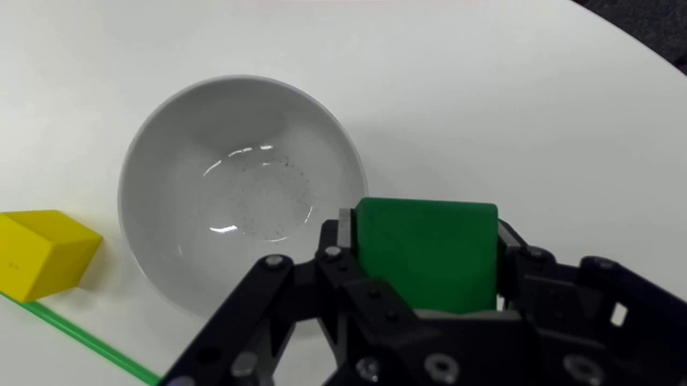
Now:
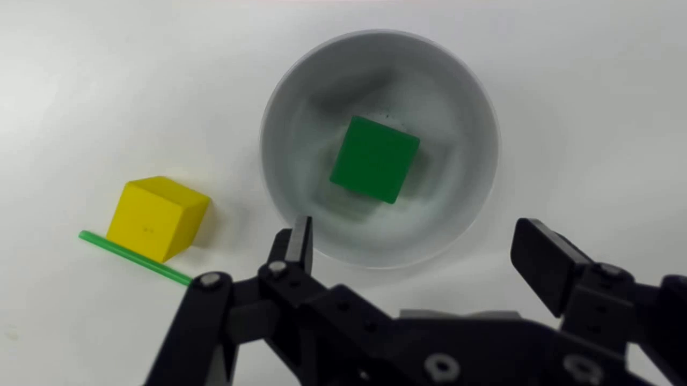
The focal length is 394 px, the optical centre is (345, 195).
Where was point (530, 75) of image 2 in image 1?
[434, 133]
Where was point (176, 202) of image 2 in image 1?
[46, 237]
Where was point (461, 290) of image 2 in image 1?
hidden
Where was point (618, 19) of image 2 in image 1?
[519, 84]
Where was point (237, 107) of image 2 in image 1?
hidden
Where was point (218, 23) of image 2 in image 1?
[130, 65]
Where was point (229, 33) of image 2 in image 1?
[140, 74]
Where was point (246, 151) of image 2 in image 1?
hidden
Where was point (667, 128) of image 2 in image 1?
[574, 195]
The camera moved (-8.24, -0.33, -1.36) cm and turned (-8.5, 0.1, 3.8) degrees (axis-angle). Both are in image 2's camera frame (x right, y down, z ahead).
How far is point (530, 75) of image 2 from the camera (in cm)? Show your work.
In image 1: (434, 133)
Lens distortion: small
Without the rotation = (434, 133) rotated by (8.5, -0.1, -3.8) degrees = (430, 65)
Disparity in x = 430 - 530 = -100 px
Pixels from centre = 430 - 345 = 85 px
Depth = (focal length × move right - pixels from centre × move ahead) / disparity = (394 × (-8.24) - 85 × (-1.36)) / (-100) = (-3246.56 - (-115.6)) / (-100) = -3130.96 / (-100) = 31.3 cm
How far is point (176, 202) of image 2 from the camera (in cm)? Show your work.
In image 1: (46, 237)
Lens distortion: small
Without the rotation = (46, 237) rotated by (8.5, -0.1, -3.8) degrees = (49, 198)
Disparity in x = 49 - 176 = -127 px
Pixels from centre = 49 - 345 = -296 px
Depth = (focal length × move right - pixels from centre × move ahead) / disparity = (394 × (-8.24) - (-296) × (-1.36)) / (-127) = (-3246.56 - 402.56) / (-127) = -3649.12 / (-127) = 28.7 cm
